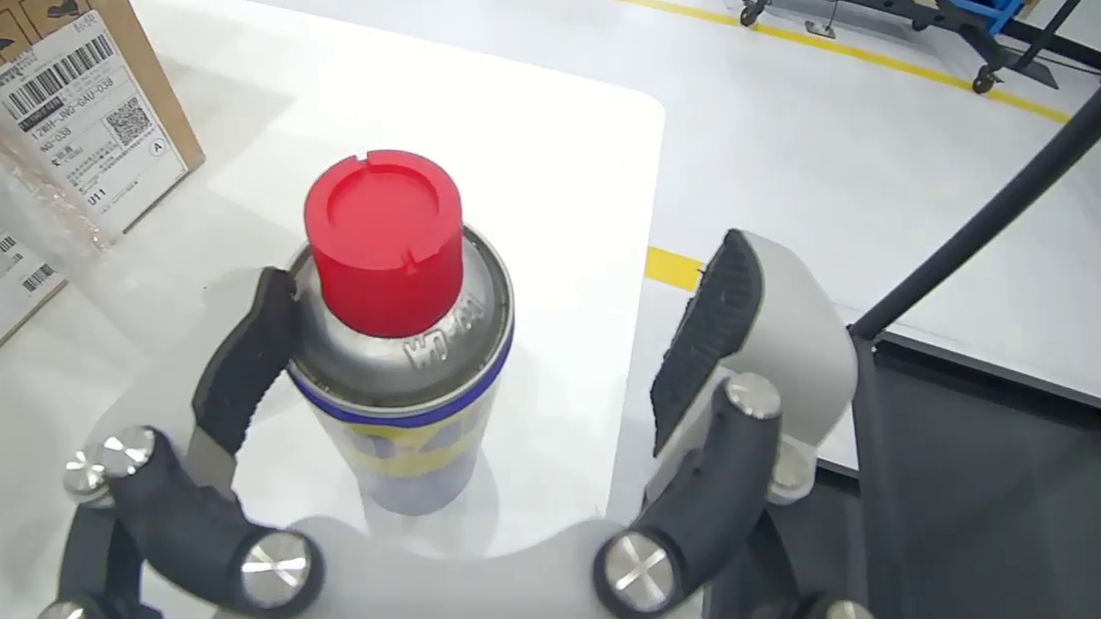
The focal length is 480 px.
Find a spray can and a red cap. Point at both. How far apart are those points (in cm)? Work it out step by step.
Spray can: at (413, 375), depth ≈ 11.1 cm
Red cap: at (381, 238), depth ≈ 9.5 cm
Offset in the image plane ≈ 3.2 cm
Depth offset = 11.1 - 9.5 = 1.6 cm
Distance = √(offset in the image plane² + depth offset²) = √(3.2² + 1.6²) = 3.6 cm
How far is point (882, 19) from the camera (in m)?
2.141
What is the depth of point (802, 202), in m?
1.333
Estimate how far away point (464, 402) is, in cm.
12.0
